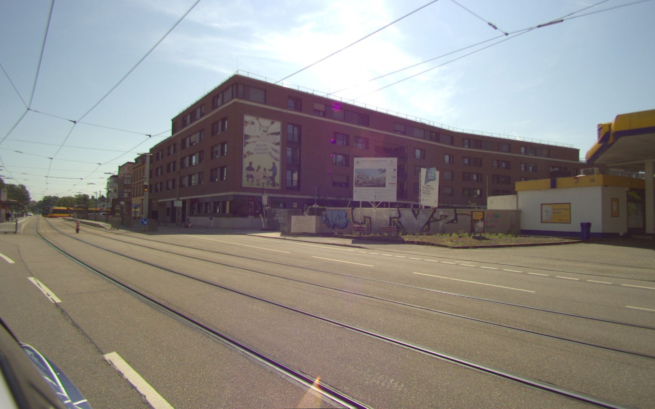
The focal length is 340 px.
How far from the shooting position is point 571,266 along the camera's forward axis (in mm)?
11676

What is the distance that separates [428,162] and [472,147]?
12.5 m

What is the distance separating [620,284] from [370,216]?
55.1 ft

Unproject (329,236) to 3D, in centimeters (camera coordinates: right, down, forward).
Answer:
(45, 223, 2391)

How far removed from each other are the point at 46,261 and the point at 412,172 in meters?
52.0

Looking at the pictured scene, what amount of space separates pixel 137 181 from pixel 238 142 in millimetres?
52210

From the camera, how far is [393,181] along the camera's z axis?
23.6 metres

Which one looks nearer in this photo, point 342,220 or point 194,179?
point 342,220

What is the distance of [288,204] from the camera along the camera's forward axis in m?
43.0

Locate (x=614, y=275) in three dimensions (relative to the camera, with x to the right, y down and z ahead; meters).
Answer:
(8.59, 2.07, 9.99)

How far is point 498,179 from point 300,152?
146 feet

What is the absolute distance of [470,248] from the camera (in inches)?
655

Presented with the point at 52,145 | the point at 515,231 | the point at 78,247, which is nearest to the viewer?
the point at 78,247

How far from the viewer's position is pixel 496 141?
67.3 metres

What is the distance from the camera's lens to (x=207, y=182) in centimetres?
4486

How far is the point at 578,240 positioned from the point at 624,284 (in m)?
12.2

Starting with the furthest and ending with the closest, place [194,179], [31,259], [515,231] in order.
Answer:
[194,179] > [515,231] > [31,259]

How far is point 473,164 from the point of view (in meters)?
64.8

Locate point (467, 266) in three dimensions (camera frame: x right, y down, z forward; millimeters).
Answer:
(4878, 2060, 11442)

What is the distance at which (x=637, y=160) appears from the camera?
19.9 meters

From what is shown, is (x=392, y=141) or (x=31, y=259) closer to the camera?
(x=31, y=259)

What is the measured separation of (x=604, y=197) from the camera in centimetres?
1893

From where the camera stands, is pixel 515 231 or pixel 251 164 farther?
pixel 251 164
